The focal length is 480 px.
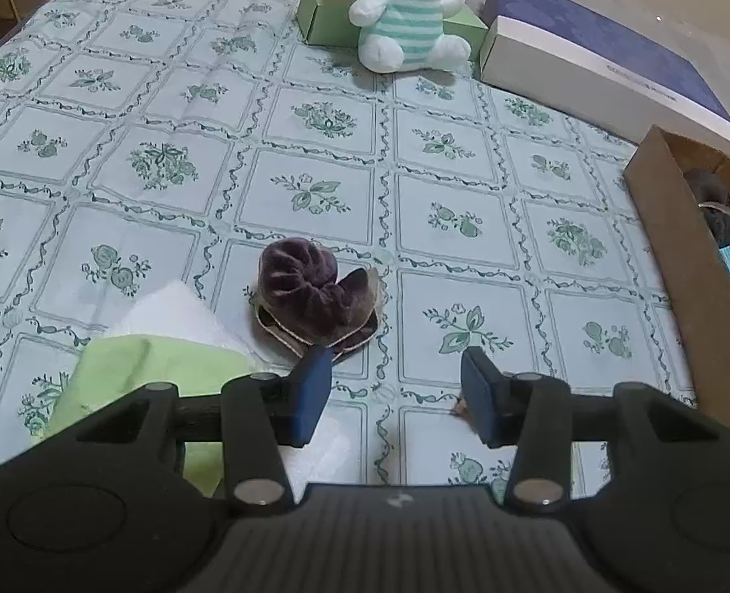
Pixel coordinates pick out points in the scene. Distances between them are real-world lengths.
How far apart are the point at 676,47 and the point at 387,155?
907 mm

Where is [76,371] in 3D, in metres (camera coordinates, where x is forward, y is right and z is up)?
(0.171, -0.120, -0.034)

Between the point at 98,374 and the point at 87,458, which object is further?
the point at 98,374

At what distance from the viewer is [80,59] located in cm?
32.1

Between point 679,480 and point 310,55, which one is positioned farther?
point 310,55

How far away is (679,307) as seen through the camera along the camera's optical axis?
0.997 ft

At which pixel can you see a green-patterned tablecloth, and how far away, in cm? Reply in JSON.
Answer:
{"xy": [157, 123], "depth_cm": 30.1}

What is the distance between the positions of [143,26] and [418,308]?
0.37 m

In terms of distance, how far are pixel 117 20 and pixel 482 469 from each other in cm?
48.5

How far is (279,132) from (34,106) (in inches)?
7.93

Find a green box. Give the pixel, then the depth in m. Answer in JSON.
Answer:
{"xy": [323, 11], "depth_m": 0.389}

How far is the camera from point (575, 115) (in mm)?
441

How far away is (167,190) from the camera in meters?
0.27

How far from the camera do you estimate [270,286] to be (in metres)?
0.21

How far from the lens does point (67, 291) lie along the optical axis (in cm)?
21.8

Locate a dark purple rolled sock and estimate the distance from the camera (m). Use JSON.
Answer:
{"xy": [317, 292], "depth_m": 0.214}

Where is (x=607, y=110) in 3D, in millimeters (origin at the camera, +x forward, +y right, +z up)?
(425, 255, 191)

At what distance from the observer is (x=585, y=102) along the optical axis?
42.5 centimetres

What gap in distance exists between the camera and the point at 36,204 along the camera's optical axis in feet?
0.78
